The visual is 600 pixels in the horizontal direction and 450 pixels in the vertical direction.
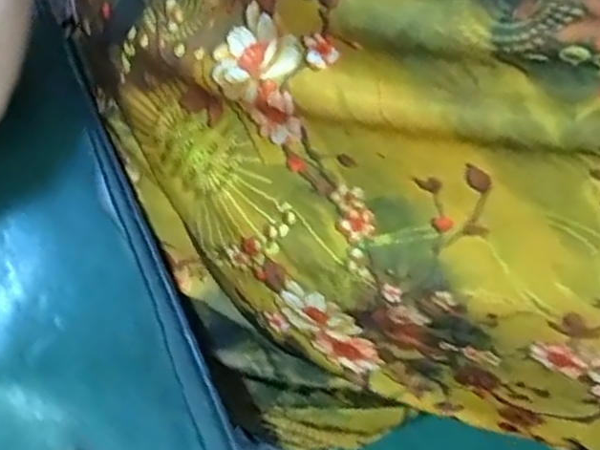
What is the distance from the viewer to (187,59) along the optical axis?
23.4 centimetres

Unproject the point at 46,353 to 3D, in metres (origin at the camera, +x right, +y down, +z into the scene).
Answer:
(-0.111, 0.057, 0.286)

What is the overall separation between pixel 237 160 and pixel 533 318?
10.6 centimetres

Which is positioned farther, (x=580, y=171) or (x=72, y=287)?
(x=72, y=287)

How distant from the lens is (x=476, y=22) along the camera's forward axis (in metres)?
0.179

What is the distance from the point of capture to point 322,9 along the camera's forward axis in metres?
0.198

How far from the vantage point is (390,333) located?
0.801 ft

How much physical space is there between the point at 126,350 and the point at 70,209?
7.1cm

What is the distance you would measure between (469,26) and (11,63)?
6.94 inches

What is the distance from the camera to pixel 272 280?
0.255m

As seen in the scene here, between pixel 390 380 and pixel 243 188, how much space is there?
0.088 m

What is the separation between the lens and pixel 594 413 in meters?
0.237

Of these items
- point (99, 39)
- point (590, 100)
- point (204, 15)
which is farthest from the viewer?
point (99, 39)

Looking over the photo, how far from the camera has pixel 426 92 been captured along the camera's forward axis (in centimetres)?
19.6

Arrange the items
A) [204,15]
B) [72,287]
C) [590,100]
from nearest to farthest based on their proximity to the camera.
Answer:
[590,100], [204,15], [72,287]

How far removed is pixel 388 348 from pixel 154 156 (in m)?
0.115

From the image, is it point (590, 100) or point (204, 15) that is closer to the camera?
point (590, 100)

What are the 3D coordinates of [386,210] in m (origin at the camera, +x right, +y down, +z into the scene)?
(0.025, -0.004, 0.226)

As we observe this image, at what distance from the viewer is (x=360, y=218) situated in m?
0.231

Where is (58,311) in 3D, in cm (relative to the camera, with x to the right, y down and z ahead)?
(-10.8, 3.9, 29.4)

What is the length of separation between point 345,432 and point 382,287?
259 millimetres

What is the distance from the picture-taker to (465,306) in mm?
215

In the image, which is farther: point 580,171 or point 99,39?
point 99,39
